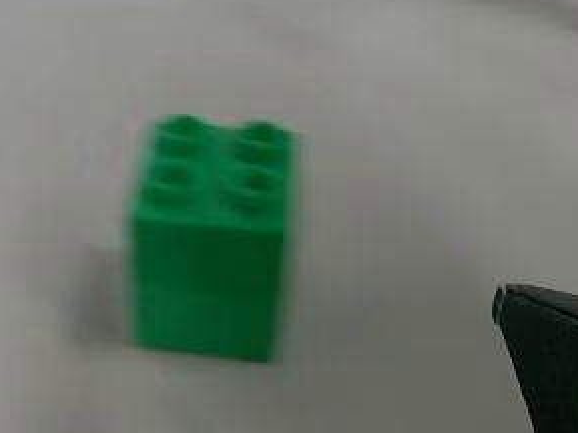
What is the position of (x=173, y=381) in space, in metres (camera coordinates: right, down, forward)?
(-0.023, 0.034, 0.158)

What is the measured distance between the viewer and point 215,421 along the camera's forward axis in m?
0.151

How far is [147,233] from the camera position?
144 millimetres

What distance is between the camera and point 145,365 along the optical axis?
160 mm

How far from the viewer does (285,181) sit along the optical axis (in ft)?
0.494

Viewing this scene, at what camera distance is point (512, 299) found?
0.349ft

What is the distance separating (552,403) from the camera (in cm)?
9.5

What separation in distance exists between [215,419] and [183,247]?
0.035m

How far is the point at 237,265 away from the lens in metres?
0.148

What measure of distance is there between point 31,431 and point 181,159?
0.060 m

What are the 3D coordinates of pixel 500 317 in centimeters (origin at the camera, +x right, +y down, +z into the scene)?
(2.8, 1.4, 11.0)

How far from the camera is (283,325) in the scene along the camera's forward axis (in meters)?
0.173

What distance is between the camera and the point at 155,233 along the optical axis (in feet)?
0.471

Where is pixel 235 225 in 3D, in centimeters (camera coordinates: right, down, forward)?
(-1.0, 0.2, 14.2)
